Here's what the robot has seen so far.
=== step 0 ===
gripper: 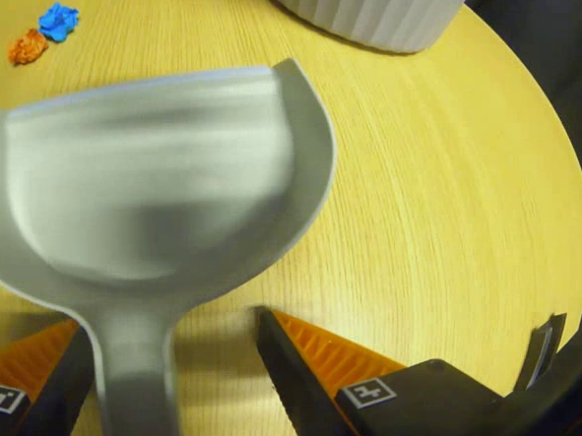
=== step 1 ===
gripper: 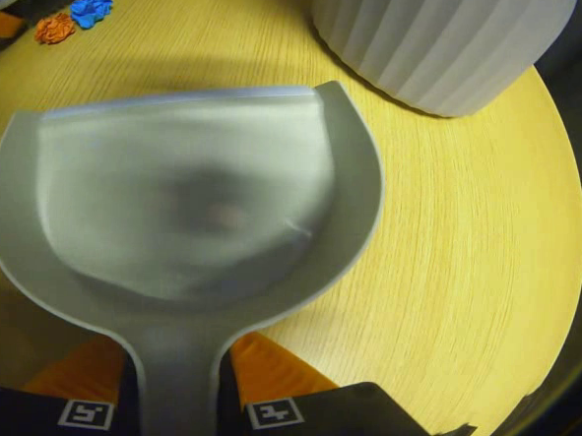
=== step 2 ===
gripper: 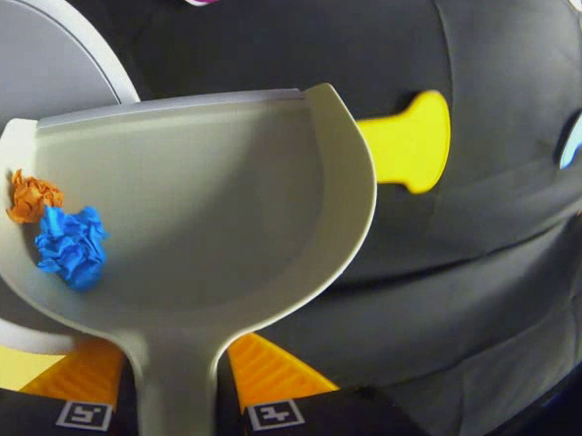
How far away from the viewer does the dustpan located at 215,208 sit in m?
about 0.163 meters

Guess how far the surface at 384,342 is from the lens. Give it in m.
about 0.608 meters

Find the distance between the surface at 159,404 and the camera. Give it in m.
about 0.087 meters

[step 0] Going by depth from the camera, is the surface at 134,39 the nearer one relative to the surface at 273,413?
no

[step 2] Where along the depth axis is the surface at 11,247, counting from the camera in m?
about 0.104 meters

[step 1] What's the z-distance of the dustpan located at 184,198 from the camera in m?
about 0.153 meters

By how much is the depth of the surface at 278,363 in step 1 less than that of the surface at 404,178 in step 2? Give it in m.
0.302 meters

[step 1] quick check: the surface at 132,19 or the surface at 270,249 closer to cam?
the surface at 270,249

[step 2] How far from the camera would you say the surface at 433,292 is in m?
about 0.643 meters

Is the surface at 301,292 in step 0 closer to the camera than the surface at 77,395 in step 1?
no

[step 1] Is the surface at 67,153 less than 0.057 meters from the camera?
no

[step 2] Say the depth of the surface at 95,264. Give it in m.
about 0.137 meters

